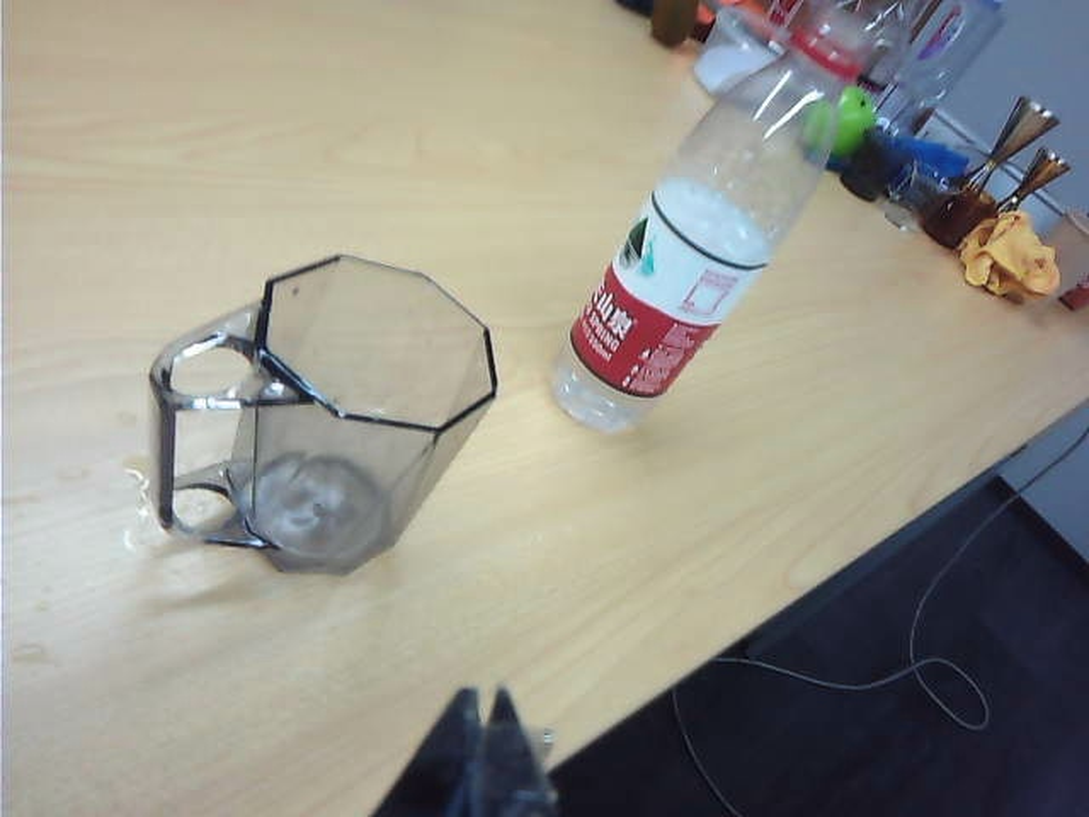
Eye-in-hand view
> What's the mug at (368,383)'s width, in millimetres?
92 millimetres
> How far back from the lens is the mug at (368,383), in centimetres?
30.1 centimetres
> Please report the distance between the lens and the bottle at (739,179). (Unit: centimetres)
34.3 centimetres
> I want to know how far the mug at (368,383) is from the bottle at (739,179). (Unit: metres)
0.185 metres
